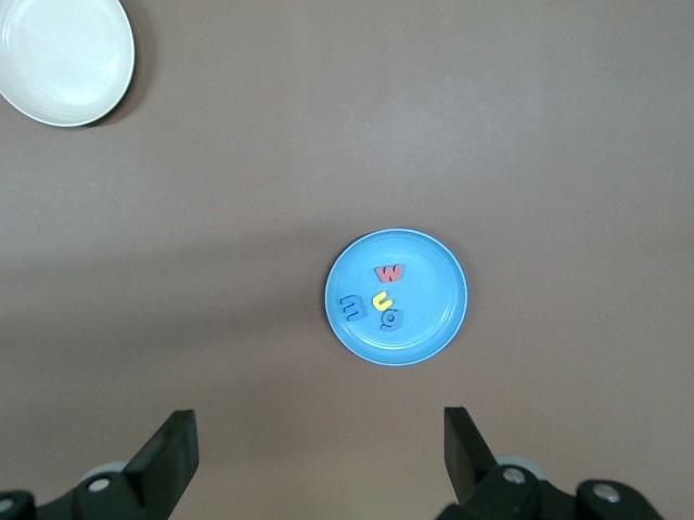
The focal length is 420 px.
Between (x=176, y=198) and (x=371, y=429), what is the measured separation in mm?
451

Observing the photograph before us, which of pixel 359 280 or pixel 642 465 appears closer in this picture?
pixel 359 280

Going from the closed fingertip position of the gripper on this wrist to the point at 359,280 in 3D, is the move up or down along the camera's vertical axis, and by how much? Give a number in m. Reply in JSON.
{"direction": "up", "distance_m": 0.034}

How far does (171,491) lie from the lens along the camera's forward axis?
0.417ft

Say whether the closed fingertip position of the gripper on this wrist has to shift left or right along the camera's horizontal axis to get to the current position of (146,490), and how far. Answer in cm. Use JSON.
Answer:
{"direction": "left", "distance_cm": 4.4}

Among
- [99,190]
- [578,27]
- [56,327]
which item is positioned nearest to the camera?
[578,27]

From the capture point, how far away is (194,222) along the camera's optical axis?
594 millimetres

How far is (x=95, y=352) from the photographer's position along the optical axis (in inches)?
24.93

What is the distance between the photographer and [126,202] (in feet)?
1.933

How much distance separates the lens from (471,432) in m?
0.127

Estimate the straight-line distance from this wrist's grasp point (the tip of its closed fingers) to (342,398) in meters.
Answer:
0.501

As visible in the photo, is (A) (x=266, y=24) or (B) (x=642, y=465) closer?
(A) (x=266, y=24)

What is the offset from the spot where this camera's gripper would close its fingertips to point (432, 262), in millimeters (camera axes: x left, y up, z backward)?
(-127, 58, -426)

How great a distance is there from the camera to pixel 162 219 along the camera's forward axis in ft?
1.947

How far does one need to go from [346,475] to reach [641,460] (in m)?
0.464

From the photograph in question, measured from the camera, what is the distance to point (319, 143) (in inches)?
22.46

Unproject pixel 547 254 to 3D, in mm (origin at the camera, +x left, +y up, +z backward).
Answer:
(-280, 11, -592)

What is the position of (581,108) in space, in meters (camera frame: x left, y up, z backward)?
(-0.310, 0.204, -0.555)

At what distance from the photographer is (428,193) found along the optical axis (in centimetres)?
58.0

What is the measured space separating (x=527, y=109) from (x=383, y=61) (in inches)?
7.98

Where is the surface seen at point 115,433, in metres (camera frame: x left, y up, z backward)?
(0.372, -0.274, -0.661)

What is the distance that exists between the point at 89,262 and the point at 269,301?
268 millimetres

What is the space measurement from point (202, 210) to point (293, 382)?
0.288 m

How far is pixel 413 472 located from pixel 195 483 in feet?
1.159

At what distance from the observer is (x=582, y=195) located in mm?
576

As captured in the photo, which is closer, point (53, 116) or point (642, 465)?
point (53, 116)

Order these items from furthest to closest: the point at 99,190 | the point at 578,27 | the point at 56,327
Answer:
the point at 56,327
the point at 99,190
the point at 578,27
